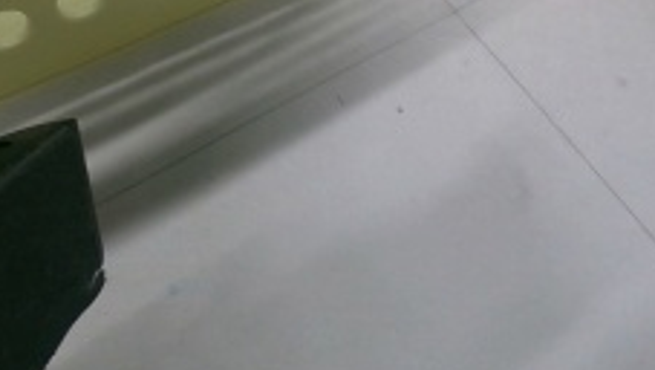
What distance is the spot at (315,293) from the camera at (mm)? It's 131 mm away.
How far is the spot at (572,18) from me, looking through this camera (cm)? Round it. Around 17 cm.
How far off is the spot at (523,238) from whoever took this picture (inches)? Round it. Roughly 6 in.
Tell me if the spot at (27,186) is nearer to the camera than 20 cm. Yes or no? yes
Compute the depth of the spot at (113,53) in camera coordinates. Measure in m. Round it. 0.15 m from the camera.
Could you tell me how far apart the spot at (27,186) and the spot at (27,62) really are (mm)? About 73 mm, straight-line.
